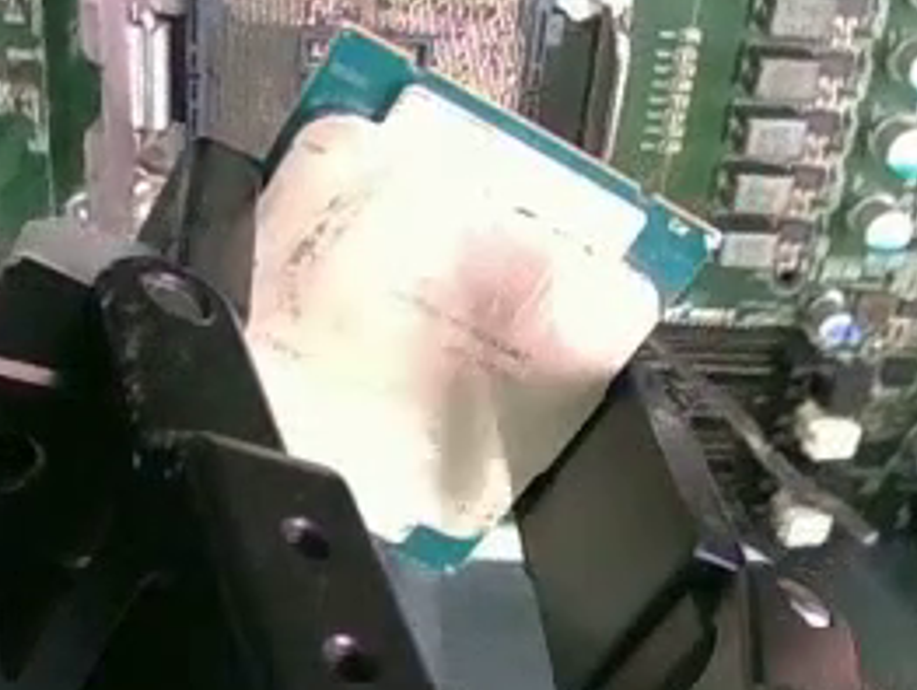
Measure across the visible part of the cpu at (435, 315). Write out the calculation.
True size: about 4.2 cm
Edges: (256, 212), (592, 407)
Apparent size = sqrt((592 - 256)^2 + (407 - 212)^2) = 388 px
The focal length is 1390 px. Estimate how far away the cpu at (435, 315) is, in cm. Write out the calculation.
Depth = focal length * true size / apparent size = 1390 * 4.2 / 388 = 15.0 cm
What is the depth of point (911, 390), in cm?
26.6
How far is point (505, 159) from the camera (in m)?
0.142
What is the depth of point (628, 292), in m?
0.145
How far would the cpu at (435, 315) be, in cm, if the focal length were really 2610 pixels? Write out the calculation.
Depth = focal length * true size / apparent size = 2610 * 4.2 / 388 = 28.3 cm
